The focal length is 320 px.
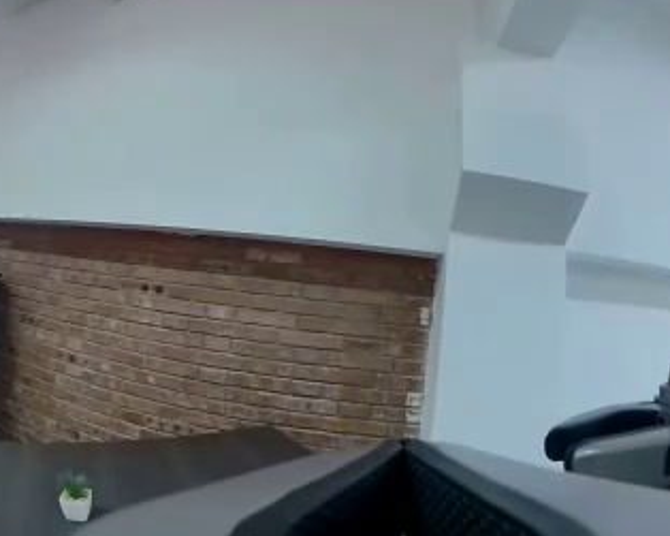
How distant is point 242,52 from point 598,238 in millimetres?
1605

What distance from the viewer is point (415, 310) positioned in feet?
3.69

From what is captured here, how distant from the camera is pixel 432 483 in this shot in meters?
0.09

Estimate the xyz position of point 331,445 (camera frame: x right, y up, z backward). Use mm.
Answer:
(-28, -644, -1086)

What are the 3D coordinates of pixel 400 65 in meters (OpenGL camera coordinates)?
(0.231, 0.804, -1.137)

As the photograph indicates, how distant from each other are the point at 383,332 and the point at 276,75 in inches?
42.33

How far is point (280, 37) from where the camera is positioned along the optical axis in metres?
1.23

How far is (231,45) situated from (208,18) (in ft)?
0.91

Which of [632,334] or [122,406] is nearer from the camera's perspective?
[632,334]

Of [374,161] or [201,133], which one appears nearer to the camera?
[374,161]

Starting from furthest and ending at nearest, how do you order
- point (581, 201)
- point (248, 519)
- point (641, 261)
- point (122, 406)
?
point (122, 406), point (641, 261), point (581, 201), point (248, 519)

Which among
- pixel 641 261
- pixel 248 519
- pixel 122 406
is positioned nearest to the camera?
pixel 248 519

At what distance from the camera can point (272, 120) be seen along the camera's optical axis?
1.16 metres

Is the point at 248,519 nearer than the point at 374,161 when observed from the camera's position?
Yes

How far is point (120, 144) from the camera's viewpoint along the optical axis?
4.060ft

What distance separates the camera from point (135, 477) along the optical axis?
635mm

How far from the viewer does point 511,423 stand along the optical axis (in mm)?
835

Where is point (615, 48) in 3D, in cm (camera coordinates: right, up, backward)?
(130.8, 111.8, -103.3)

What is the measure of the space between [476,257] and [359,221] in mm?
400

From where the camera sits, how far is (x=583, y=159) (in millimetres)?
789

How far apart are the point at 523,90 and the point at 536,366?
2.931 ft

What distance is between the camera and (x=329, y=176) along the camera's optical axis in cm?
109.6

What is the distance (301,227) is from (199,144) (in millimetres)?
540
